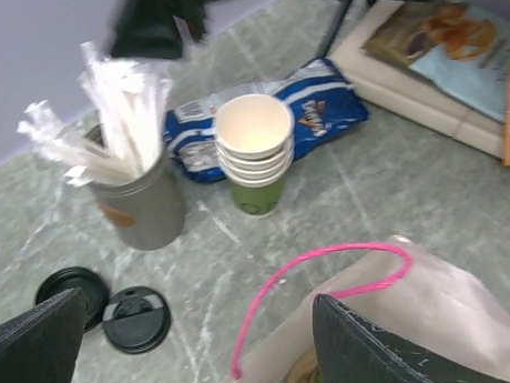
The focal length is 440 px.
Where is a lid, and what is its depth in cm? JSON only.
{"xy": [135, 318], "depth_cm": 55.4}
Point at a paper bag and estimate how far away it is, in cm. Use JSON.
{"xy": [439, 308], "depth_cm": 31.6}
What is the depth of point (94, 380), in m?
0.538
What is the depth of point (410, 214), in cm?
59.7
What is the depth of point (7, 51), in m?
0.603
